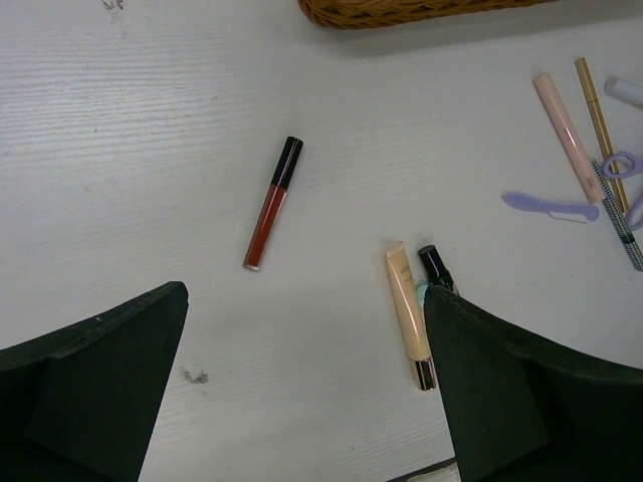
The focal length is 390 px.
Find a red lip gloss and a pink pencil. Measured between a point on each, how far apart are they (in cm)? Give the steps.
Red lip gloss: at (272, 204), depth ≈ 29.1 cm
Pink pencil: at (567, 136), depth ≈ 34.9 cm
Offset in the image plane ≈ 26.6 cm
Depth offset = 34.9 - 29.1 = 5.8 cm
Straight-line distance = √(offset in the image plane² + depth offset²) = √(26.6² + 5.8²) = 27.2 cm
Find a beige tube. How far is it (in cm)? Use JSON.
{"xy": [410, 314], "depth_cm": 32.1}
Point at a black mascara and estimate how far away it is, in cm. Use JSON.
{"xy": [434, 263], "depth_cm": 32.2}
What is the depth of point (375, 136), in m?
0.314
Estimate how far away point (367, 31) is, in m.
0.305
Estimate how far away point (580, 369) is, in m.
0.071
